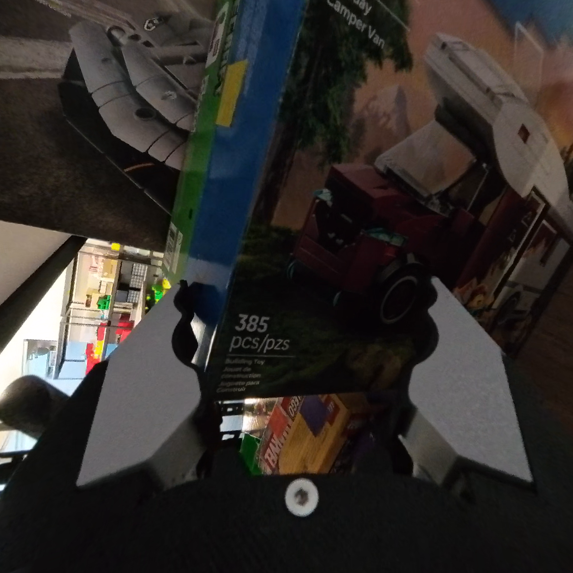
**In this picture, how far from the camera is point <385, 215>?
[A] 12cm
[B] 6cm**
A

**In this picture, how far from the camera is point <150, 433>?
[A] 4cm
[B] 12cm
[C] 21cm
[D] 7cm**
D

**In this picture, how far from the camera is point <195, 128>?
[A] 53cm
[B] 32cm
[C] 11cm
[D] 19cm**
D

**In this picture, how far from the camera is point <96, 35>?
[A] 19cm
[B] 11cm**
A

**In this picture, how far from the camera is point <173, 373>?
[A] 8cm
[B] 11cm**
A

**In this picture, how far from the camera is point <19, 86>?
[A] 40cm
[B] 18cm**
B

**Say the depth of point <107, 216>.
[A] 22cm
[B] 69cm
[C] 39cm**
A

